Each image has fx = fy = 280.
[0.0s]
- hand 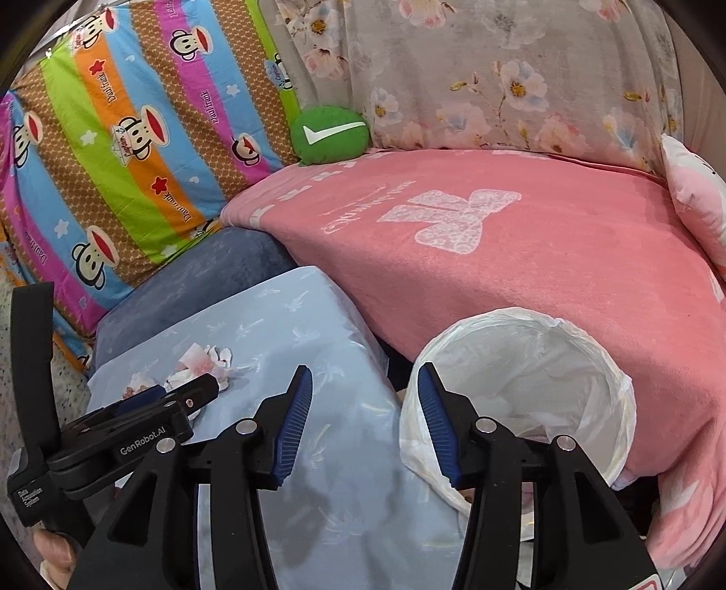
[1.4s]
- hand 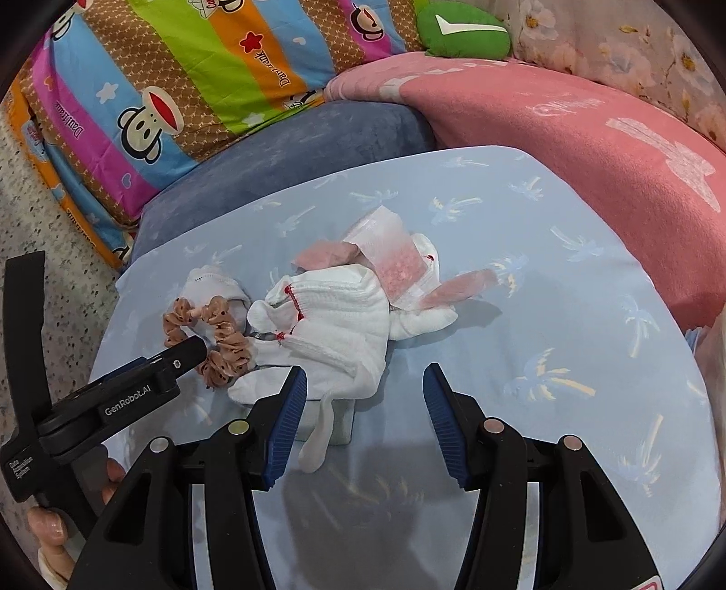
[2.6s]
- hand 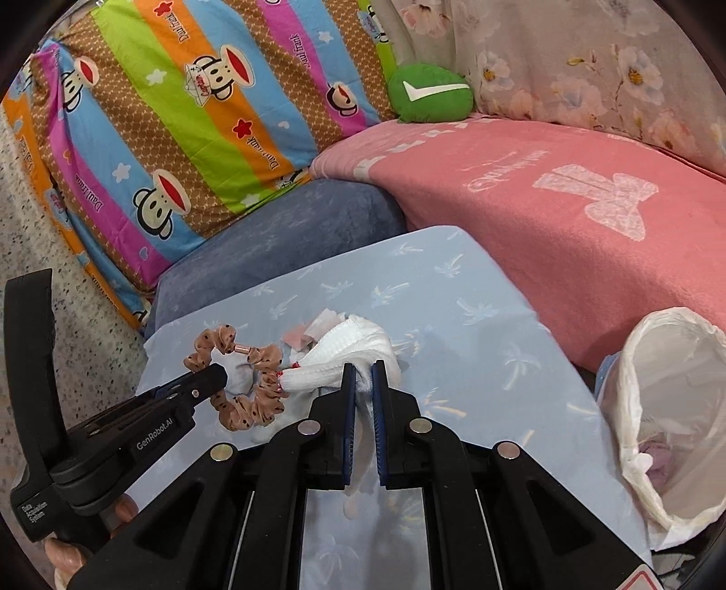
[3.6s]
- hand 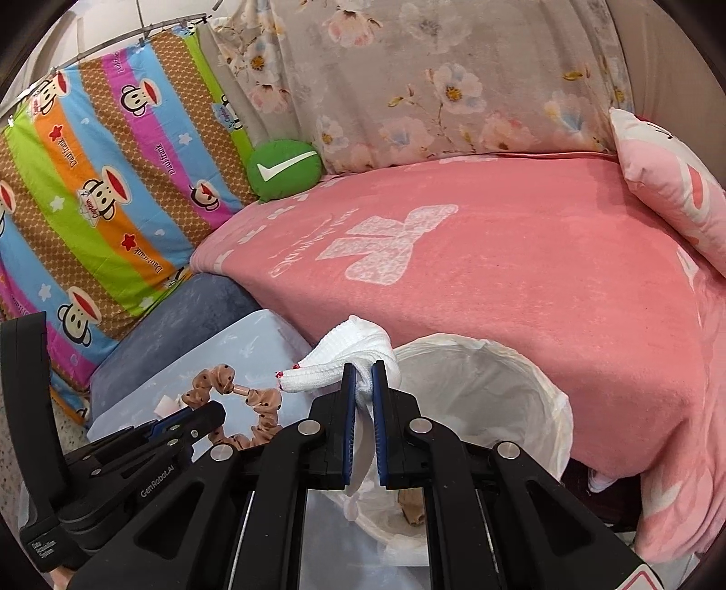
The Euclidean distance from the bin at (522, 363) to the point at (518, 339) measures 2.7cm.
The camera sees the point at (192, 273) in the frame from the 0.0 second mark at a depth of 75.2cm.
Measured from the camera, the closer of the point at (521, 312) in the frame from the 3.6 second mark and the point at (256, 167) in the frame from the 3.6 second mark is the point at (521, 312) in the frame from the 3.6 second mark.
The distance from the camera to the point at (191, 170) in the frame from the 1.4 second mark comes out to 64.1cm.
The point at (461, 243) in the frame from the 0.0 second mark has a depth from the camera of 40.4cm.
